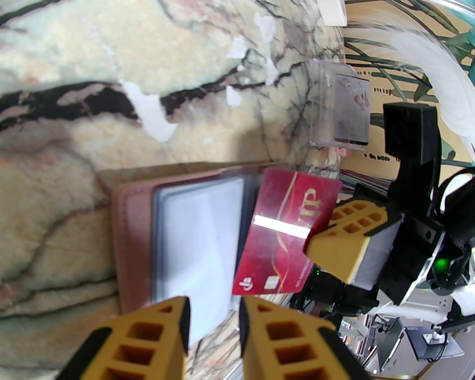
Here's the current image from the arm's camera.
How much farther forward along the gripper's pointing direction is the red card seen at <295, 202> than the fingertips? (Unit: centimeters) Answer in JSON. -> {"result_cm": 5.1}
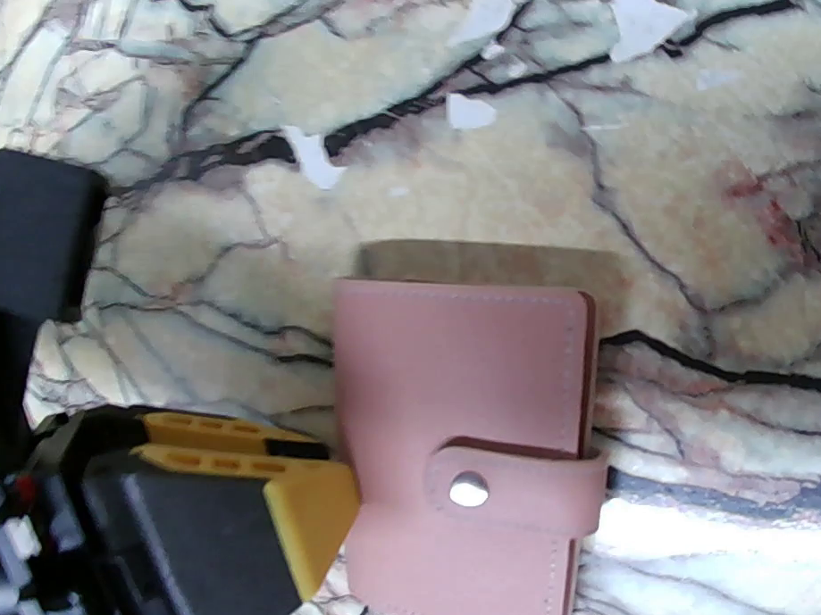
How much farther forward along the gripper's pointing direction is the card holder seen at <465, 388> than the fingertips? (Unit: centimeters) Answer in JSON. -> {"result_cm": 7.1}
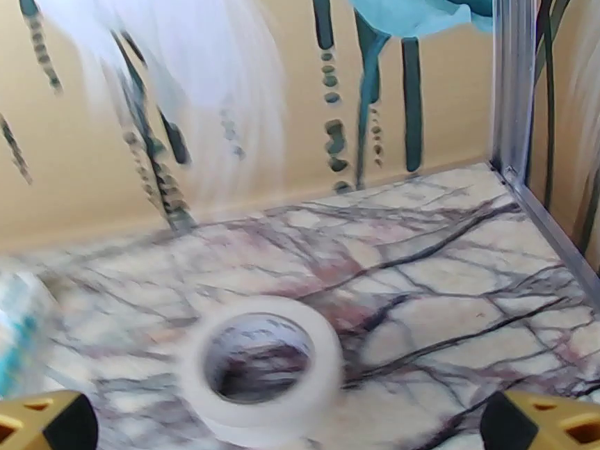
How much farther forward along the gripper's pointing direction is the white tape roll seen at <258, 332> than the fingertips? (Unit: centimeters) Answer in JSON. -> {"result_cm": 18.8}
